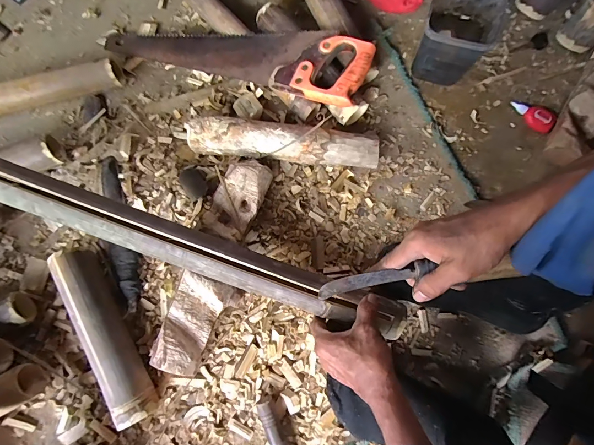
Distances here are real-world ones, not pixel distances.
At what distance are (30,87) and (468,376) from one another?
860 millimetres

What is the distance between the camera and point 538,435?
44.8 cm

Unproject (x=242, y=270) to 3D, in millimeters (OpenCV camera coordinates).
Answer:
(-75, 66, 455)

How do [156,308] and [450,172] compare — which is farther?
[450,172]

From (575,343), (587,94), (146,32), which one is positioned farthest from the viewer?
(146,32)

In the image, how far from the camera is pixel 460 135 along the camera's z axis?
23.56 inches

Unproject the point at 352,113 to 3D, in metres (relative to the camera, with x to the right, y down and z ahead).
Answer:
(0.094, -0.185, 0.554)

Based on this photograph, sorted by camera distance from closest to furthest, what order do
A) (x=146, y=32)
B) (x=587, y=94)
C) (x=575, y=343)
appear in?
1. (x=575, y=343)
2. (x=587, y=94)
3. (x=146, y=32)

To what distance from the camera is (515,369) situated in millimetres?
491

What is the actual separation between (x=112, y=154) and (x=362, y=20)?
533mm

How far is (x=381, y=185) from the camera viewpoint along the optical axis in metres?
0.58

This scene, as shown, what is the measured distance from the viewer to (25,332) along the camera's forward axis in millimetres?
504

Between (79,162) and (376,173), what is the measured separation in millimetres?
519

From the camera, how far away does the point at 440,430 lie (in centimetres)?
40.4

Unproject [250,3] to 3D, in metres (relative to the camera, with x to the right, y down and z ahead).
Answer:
(-0.095, -0.447, 0.670)

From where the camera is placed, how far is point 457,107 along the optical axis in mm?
616

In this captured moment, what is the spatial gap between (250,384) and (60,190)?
1.250 feet

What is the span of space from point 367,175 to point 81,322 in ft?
1.62

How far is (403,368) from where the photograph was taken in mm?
506

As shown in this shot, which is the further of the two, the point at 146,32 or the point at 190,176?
the point at 146,32

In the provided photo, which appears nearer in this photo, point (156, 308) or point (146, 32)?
point (156, 308)

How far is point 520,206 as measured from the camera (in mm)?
328

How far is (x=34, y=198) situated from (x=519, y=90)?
815 millimetres
